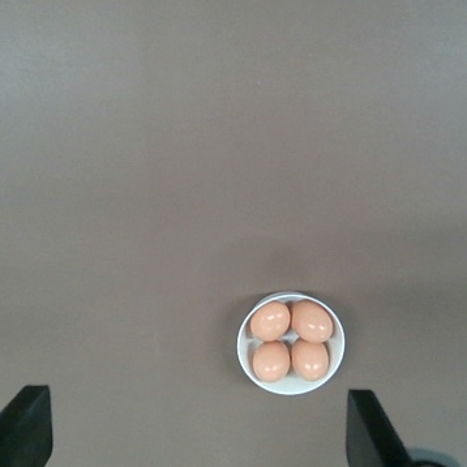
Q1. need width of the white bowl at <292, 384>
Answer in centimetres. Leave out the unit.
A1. 11.7

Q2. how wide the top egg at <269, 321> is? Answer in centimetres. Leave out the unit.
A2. 4.8

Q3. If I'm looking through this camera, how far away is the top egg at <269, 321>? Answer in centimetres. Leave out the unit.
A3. 54.7

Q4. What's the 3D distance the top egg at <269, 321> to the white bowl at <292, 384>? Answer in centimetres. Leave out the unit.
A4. 8.0

